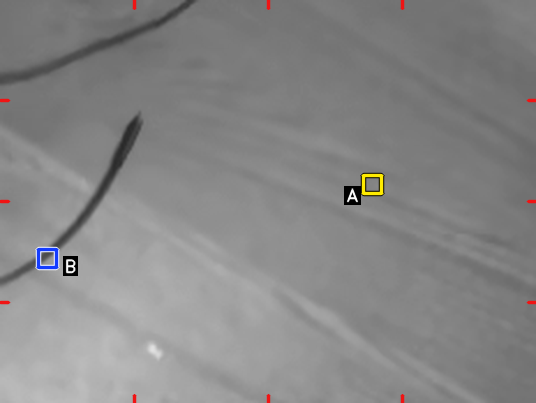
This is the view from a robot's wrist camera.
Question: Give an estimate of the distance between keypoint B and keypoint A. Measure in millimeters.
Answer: 249 mm

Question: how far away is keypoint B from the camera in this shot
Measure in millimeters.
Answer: 455 mm

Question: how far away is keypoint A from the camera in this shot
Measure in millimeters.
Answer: 577 mm

